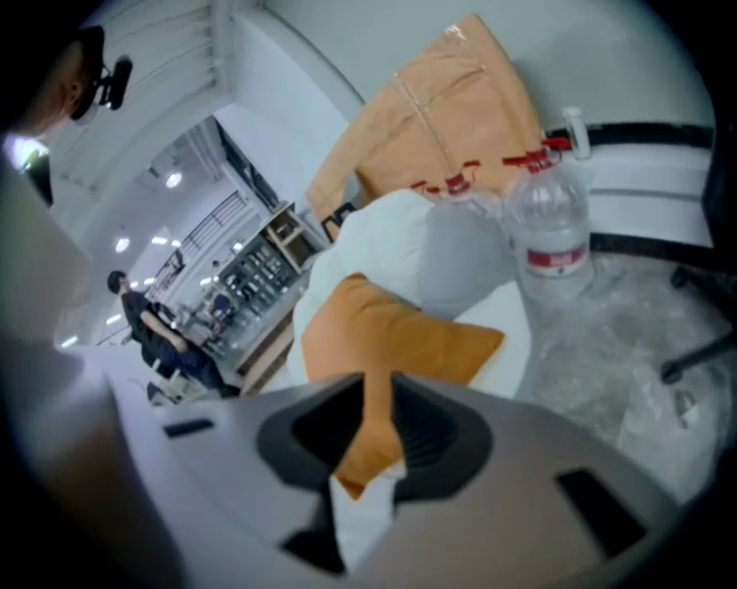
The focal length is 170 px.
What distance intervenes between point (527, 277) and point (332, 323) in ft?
2.00

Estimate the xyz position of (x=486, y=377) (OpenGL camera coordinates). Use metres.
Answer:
(0.154, -0.120, -0.196)

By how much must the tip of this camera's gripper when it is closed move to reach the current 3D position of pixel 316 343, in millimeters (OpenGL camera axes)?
(-135, -81, -302)

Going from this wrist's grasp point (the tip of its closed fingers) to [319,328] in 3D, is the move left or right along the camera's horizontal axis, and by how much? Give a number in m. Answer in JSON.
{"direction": "left", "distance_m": 0.131}

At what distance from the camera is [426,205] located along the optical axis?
40.5cm

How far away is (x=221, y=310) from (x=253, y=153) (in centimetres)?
368.9

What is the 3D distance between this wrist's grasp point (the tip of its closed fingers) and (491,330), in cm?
21.4

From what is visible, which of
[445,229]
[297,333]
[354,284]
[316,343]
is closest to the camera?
[445,229]

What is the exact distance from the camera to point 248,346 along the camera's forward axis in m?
1.58

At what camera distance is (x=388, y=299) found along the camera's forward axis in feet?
1.35

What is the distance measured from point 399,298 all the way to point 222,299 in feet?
15.96

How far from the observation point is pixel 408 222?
433mm

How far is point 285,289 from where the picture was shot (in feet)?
6.67

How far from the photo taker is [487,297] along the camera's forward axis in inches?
10.73

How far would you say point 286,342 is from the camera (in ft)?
4.50

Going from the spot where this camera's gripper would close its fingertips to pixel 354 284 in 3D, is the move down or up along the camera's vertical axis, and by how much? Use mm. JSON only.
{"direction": "up", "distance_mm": 69}

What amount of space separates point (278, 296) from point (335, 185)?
58.53 inches

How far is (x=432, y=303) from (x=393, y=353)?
17.5 cm

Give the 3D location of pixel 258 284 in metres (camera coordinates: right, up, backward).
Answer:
(-1.518, 0.069, -2.047)

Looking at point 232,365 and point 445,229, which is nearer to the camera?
point 445,229

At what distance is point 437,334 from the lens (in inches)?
9.80

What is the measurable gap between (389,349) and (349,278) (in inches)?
13.51

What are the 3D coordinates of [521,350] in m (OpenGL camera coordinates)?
(0.203, -0.083, -0.188)

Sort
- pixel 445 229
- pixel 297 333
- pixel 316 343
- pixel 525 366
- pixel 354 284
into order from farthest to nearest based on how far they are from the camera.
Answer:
pixel 297 333 > pixel 354 284 > pixel 316 343 > pixel 445 229 > pixel 525 366

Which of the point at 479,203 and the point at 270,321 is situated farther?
the point at 270,321

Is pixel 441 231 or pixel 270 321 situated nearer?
pixel 441 231

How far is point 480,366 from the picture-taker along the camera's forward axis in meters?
0.20
